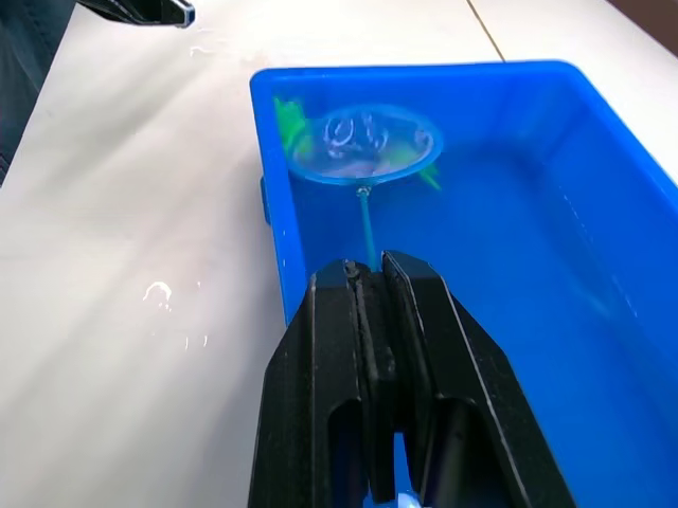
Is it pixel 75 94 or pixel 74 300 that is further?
pixel 75 94

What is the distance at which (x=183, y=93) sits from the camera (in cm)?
31.8

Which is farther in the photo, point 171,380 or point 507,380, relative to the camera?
point 171,380

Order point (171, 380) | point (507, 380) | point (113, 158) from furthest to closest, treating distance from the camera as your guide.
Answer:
point (113, 158), point (171, 380), point (507, 380)

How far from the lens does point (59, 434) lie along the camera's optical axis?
0.18 m

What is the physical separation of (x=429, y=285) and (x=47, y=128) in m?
0.32

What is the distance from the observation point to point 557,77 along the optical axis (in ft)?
0.81

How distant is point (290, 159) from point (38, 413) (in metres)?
0.17

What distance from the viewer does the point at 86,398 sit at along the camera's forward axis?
19.0 centimetres

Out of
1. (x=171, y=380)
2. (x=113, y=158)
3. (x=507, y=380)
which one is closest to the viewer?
(x=507, y=380)

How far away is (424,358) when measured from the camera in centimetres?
6.0

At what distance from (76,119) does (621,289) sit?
36.7cm

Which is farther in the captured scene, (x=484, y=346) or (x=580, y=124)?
(x=580, y=124)

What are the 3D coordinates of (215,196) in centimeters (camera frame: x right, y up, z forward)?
(-7.9, 3.4, 26.2)

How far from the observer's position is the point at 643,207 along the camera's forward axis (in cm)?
21.1

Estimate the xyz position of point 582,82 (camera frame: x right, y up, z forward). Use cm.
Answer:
(14.2, 9.9, 24.1)

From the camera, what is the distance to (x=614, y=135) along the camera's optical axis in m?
0.22

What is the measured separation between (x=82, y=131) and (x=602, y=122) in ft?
1.08

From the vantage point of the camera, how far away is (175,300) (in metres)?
0.22

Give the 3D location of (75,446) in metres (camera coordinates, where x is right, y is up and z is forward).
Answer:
(-0.115, -0.085, 0.178)

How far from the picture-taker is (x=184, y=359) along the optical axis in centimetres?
20.4

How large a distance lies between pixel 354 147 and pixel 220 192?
99 millimetres

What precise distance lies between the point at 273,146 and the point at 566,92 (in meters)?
0.18
